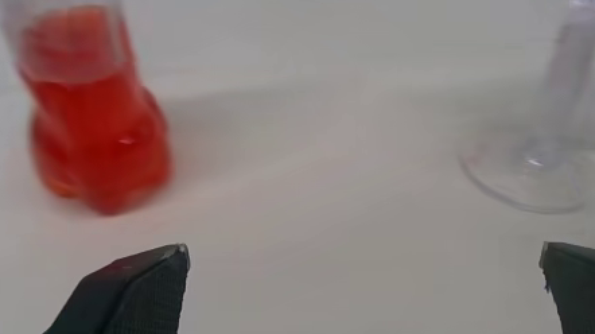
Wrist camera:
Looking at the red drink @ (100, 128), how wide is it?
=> It's about 2.0 inches across.
